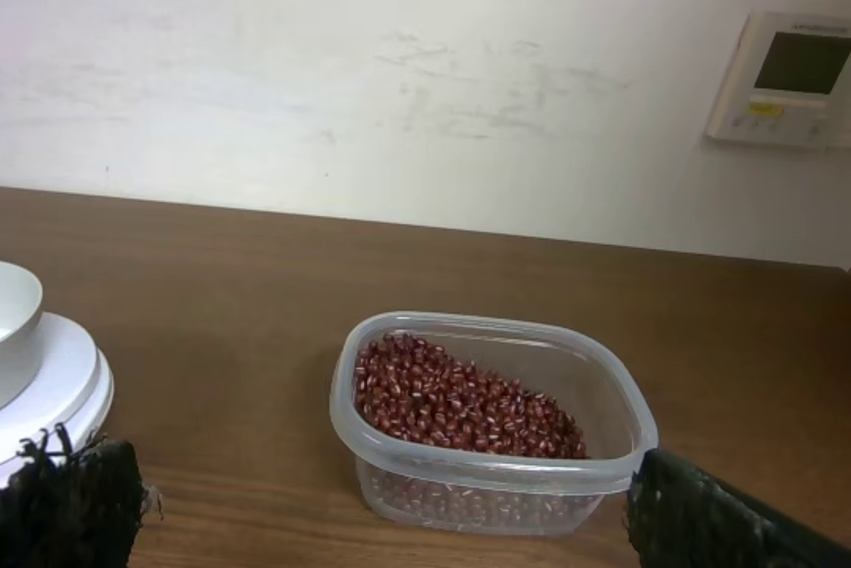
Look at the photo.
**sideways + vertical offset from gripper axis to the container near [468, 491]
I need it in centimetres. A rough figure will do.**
Move the gripper 4cm to the right and 12cm down.

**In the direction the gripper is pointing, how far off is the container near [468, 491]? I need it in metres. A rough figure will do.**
0.11m.

